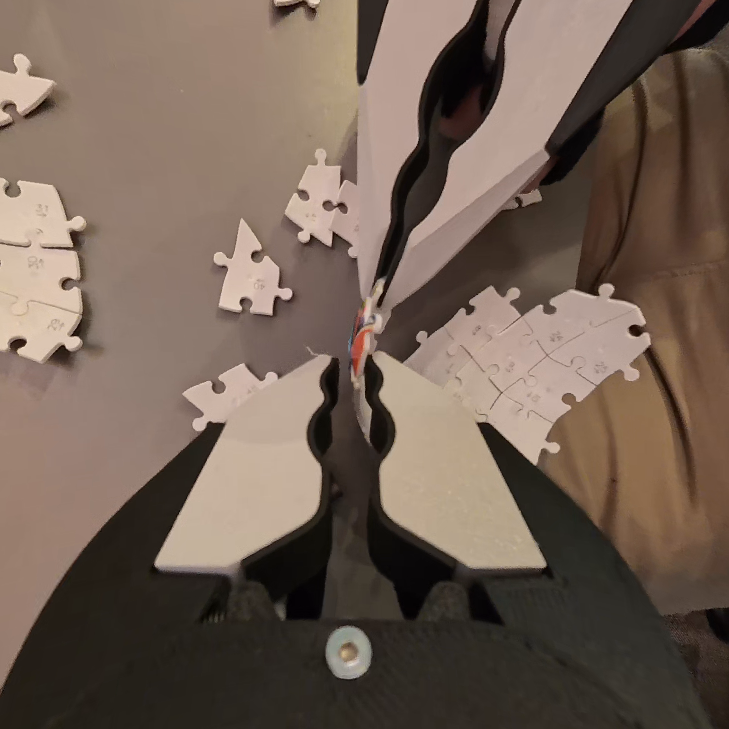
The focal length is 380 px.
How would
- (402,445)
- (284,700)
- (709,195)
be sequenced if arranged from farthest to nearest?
(709,195) > (402,445) > (284,700)

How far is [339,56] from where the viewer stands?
0.667 ft

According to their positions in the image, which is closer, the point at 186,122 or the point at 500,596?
the point at 500,596

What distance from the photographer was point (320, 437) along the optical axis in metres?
0.099

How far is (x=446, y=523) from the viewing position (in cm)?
6.8

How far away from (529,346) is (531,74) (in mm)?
113

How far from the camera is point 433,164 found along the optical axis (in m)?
0.207

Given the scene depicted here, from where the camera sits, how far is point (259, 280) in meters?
0.173

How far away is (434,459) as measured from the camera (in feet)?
0.272

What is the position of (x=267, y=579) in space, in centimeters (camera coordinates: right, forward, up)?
(-1.7, 6.4, -3.8)

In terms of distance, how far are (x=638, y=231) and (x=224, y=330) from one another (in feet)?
1.071

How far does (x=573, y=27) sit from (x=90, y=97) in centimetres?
18.0

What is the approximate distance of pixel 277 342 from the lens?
0.174m

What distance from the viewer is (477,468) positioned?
0.081m

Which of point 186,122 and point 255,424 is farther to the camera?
point 186,122

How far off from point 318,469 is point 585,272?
35.0cm

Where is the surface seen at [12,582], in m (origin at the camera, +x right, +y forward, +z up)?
(-0.130, 0.131, -0.081)

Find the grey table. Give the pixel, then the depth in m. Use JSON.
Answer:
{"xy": [153, 81], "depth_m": 0.173}
